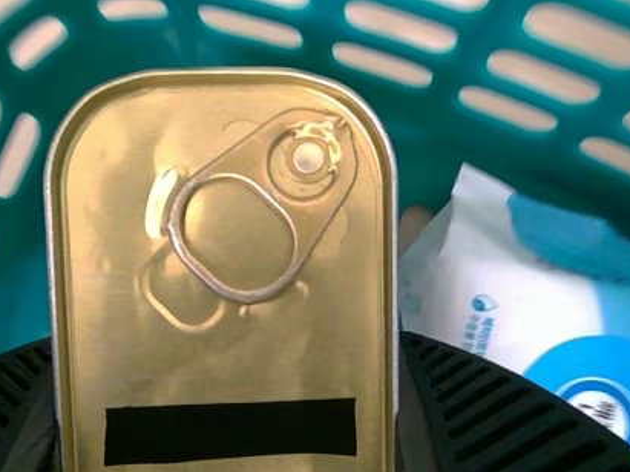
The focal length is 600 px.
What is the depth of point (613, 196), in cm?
16.4
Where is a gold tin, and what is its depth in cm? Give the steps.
Pixel: (223, 198)
Edges: (57, 375), (395, 365)
Size in pixels = √((395 − 57)² + (375 − 365)²) = 338 px
Real size ≈ 5.7 cm
Distance = focal length × real size ÷ size in pixels = 600 × 5.7 ÷ 338 = 10.1 cm
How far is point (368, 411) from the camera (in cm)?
10.2
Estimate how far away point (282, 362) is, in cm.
10.2
